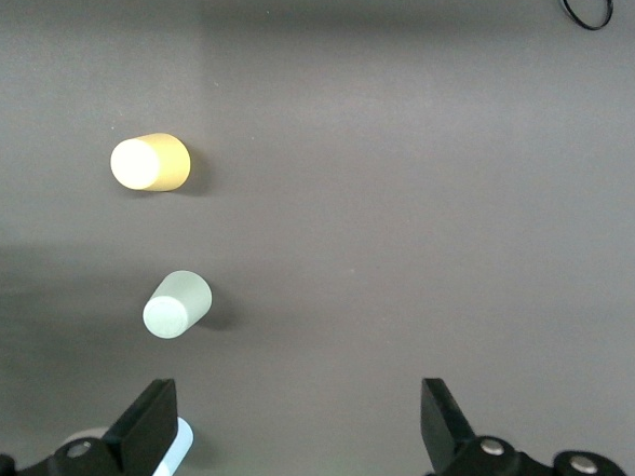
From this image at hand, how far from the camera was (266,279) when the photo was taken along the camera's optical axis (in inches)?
23.35

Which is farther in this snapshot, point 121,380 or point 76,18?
point 121,380

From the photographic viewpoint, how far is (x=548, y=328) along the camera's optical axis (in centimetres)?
61.5

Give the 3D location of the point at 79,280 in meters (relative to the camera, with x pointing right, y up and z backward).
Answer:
(-0.338, -0.060, -0.589)

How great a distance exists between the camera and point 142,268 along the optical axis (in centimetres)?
58.7

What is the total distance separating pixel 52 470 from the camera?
0.098 metres

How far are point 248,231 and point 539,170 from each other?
40.6 cm

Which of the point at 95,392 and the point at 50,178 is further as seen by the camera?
the point at 95,392

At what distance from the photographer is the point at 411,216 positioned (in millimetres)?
577

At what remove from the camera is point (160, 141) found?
1.665 ft

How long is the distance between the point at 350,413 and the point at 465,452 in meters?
0.579

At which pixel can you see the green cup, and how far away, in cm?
(177,304), 50.7 cm

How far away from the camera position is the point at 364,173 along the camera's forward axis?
564 mm

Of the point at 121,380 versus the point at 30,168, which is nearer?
the point at 30,168

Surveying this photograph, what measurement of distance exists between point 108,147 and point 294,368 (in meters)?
0.404

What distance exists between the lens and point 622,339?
620 mm

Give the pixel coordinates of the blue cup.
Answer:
[170,456]

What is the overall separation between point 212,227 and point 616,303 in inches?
23.53

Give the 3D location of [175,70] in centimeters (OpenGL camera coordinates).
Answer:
(-18.1, 21.3, -53.4)
